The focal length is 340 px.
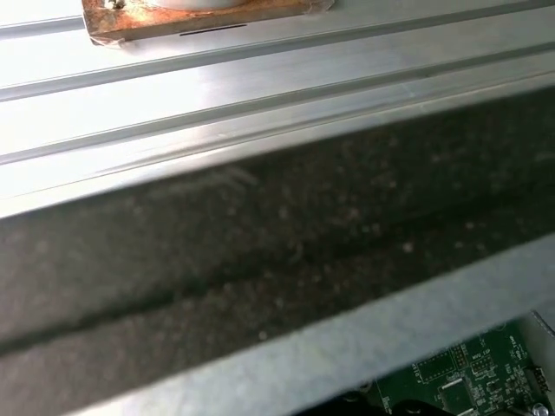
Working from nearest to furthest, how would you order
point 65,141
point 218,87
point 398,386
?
point 398,386 < point 65,141 < point 218,87

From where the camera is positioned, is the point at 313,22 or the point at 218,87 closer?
the point at 218,87

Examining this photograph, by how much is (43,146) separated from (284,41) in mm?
161

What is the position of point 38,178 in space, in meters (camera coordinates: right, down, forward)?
(-0.131, -0.018, 0.185)

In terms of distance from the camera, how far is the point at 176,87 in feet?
0.69

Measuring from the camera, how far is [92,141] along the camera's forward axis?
0.20 metres

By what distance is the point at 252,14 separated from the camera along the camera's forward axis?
22.4cm

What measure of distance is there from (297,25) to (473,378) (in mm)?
239

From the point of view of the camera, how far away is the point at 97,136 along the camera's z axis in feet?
0.64

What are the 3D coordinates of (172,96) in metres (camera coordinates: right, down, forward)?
(-0.064, -0.070, 0.207)

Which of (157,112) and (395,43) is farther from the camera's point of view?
(395,43)

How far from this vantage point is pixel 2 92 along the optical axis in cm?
19.1

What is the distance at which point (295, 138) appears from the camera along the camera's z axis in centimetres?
21.4

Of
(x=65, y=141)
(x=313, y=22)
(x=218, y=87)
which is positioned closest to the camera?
(x=65, y=141)

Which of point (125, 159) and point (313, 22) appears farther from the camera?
point (313, 22)

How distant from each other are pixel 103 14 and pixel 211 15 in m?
0.06

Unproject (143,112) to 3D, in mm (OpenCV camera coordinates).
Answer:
(-80, -60, 203)

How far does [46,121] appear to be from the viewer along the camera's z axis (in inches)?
7.57

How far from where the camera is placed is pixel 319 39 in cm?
23.3

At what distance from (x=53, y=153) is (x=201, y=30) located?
11.8cm

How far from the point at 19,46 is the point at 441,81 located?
27.1 cm

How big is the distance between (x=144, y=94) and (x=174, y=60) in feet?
0.10

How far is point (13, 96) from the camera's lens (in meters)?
0.19
